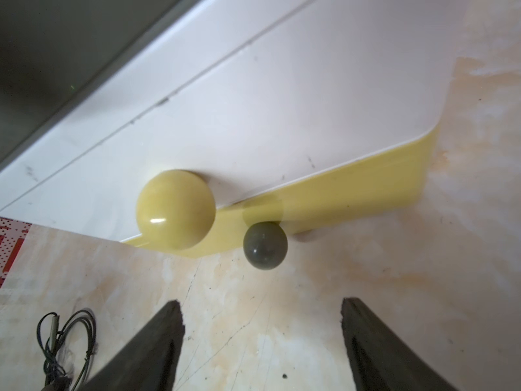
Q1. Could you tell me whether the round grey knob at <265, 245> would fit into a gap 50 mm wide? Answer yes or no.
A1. Yes.

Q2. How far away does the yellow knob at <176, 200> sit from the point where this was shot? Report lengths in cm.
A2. The camera sees the yellow knob at <176, 200> at a depth of 7.5 cm.

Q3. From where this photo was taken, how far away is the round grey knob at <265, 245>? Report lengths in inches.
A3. From where the picture was taken, the round grey knob at <265, 245> is about 5.1 in away.

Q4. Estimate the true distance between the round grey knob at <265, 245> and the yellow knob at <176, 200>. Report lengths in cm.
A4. The distance of the round grey knob at <265, 245> from the yellow knob at <176, 200> is about 6.8 cm.

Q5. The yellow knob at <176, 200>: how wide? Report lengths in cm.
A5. A gripper closing on the yellow knob at <176, 200> needs an opening of about 2.7 cm.

